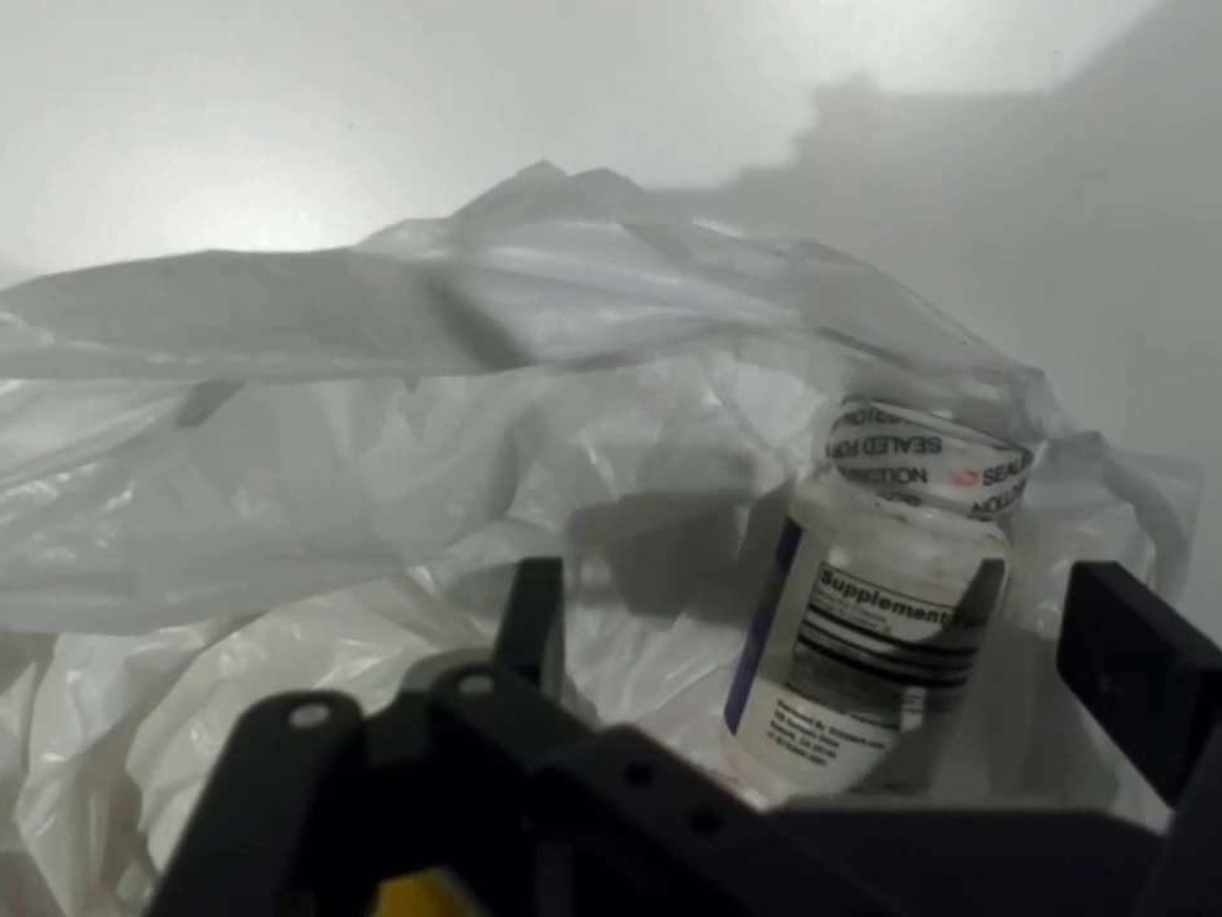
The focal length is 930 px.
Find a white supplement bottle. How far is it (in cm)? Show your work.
Pixel: (864, 610)
Edges: (770, 580), (980, 647)
Span in pixels = √((980 - 770)² + (647 - 580)²) = 220 px
Physical span ≈ 4.2 cm
Depth = focal length × physical span / span in pixels = 930 × 4.2 / 220 = 17.8 cm
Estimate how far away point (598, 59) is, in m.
0.201
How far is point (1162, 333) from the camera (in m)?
0.218
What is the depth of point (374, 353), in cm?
16.4
